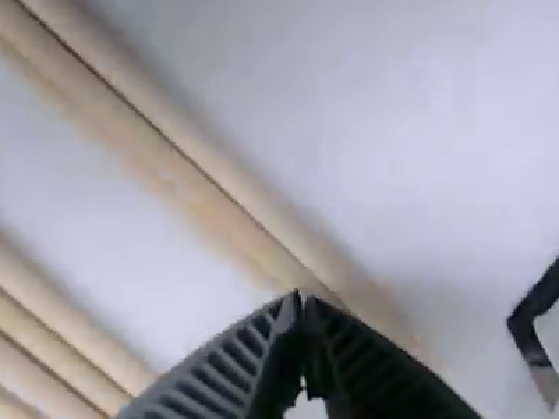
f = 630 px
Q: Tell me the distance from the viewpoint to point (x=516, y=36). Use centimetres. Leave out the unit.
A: 10.6
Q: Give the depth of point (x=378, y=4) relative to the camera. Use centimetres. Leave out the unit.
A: 10.4
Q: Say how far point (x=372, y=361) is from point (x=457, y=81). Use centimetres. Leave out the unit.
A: 5.1
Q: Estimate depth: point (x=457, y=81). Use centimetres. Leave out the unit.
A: 11.0
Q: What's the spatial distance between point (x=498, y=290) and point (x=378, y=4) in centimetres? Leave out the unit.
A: 6.5
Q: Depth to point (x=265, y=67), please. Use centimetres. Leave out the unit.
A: 10.9
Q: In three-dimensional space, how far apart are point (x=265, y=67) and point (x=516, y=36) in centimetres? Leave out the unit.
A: 4.4
